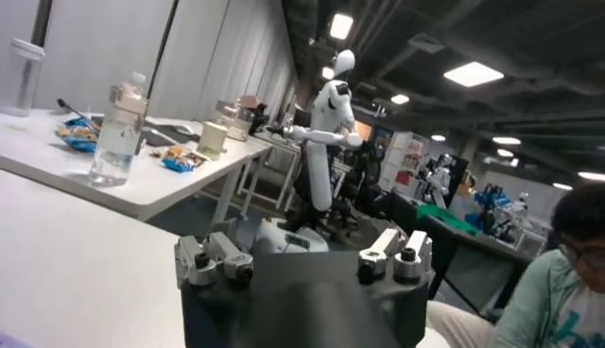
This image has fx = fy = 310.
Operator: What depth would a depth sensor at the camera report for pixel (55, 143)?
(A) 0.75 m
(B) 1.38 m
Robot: (A)
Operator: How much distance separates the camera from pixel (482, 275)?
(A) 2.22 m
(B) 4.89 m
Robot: (A)
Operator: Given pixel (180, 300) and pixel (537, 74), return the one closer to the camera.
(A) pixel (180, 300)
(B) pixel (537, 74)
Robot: (A)
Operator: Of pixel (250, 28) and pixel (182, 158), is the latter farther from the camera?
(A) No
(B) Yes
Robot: (A)
